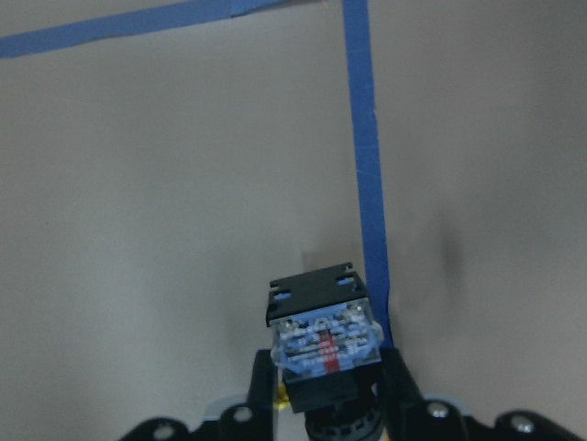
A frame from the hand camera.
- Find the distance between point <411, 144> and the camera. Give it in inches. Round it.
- I'd say 7 inches.
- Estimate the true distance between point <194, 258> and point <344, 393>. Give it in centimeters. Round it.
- 9 centimeters or so.
